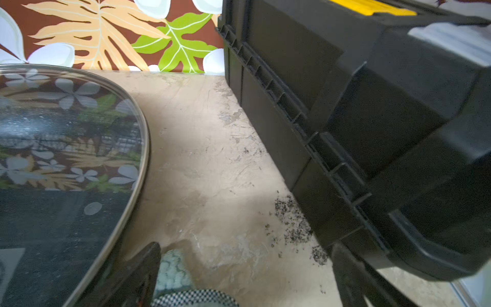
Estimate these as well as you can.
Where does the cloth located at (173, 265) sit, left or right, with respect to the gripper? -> left
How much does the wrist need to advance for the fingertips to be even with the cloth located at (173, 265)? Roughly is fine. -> ~4 cm
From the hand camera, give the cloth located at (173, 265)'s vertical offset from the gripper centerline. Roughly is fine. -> 7 cm down
